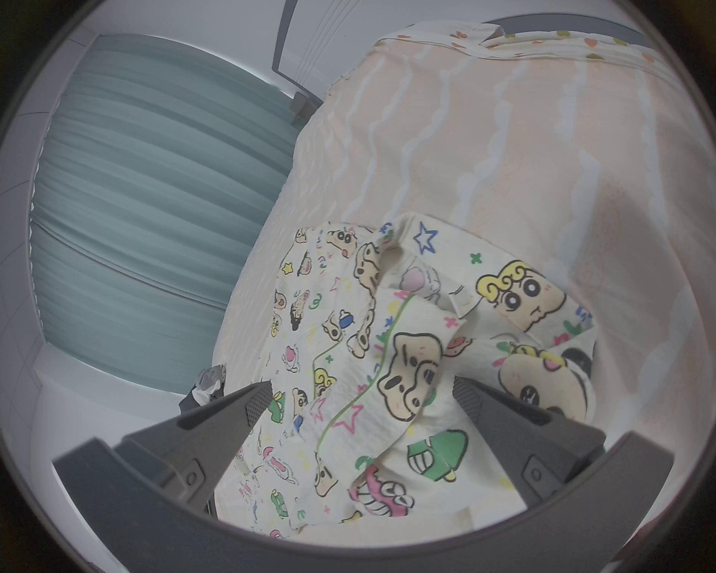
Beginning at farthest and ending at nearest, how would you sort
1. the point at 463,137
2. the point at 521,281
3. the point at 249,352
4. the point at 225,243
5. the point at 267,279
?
the point at 225,243
the point at 267,279
the point at 249,352
the point at 463,137
the point at 521,281

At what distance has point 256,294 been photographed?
0.582 m

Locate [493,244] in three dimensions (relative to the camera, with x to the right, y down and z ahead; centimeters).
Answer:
(8.3, -2.5, 10.1)

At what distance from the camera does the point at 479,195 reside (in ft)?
0.368

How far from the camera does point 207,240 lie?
3.995 ft

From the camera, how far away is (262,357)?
0.313 meters

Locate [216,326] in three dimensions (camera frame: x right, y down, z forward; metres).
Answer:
(-1.353, 0.388, 1.578)

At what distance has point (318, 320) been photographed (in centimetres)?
22.6

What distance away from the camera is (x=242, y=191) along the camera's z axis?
46.55 inches

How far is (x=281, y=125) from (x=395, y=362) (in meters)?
1.645

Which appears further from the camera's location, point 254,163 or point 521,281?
point 254,163

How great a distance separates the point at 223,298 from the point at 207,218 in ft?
2.307

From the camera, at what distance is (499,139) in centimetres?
10.6

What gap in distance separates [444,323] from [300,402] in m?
0.202

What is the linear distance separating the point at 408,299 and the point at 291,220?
0.508m

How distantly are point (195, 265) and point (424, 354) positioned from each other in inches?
69.60

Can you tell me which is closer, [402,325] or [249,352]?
[402,325]

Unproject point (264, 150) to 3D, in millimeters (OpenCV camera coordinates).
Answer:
(-662, -969, 1116)

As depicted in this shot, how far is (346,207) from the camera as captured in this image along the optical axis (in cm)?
26.0

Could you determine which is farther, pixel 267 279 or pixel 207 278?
pixel 207 278

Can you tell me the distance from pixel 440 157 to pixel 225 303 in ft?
6.184

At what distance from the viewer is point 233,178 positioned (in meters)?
1.104

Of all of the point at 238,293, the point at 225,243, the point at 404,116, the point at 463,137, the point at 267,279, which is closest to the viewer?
the point at 463,137
